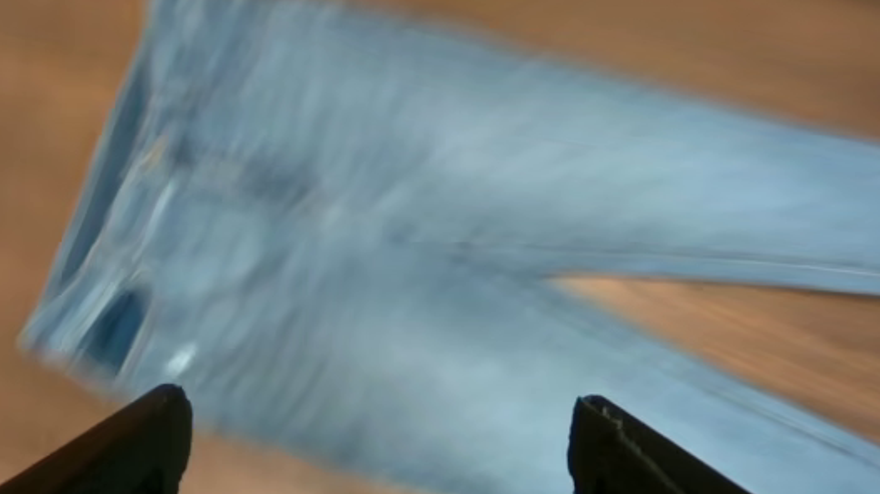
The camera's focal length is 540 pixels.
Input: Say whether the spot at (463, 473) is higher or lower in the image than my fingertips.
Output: The spot at (463, 473) is lower in the image.
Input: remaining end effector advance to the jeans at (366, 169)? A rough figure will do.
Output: 42cm along the approach axis.
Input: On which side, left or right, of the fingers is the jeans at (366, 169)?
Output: Left.
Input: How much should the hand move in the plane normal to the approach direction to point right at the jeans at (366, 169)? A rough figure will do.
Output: Move 2cm to the left and 11cm down.
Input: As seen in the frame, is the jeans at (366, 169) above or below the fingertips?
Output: In the frame, the jeans at (366, 169) is above the fingertips.
